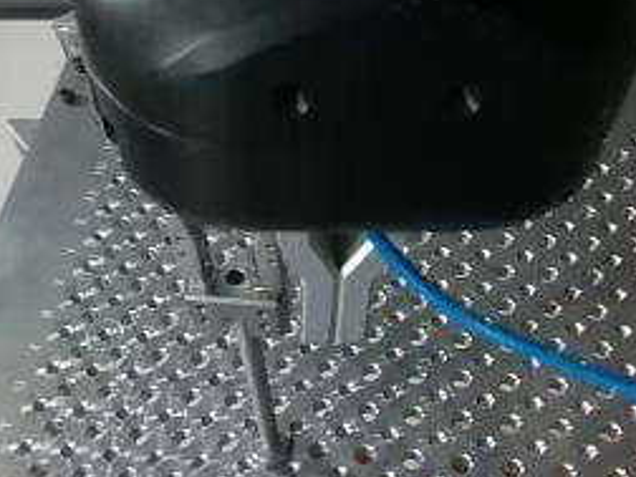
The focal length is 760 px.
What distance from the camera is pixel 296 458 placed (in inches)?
12.74

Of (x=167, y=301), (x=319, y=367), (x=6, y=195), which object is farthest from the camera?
(x=6, y=195)

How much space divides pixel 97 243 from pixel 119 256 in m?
0.017

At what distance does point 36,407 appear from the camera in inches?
13.58

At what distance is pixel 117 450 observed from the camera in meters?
0.331

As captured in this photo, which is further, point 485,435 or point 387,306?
point 387,306

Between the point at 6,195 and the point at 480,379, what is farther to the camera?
the point at 6,195

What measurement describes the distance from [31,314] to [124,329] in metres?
0.051

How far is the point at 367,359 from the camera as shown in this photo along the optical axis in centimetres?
35.0

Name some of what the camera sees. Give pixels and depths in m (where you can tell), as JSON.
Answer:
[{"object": "blue cable", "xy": [553, 364]}, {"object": "thin post", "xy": [266, 402], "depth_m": 0.292}, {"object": "clip", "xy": [238, 301], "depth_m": 0.226}]

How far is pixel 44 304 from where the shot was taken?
380mm

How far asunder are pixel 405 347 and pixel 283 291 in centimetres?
13.8

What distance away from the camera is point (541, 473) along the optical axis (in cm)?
31.3

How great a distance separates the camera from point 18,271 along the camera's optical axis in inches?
15.52

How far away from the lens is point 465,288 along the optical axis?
0.372 metres

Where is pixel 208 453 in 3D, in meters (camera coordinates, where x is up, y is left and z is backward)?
(-0.093, 0.048, -0.327)

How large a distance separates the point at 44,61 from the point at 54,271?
0.232 m

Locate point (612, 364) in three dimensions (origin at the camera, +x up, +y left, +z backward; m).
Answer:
(-0.056, -0.129, -0.342)
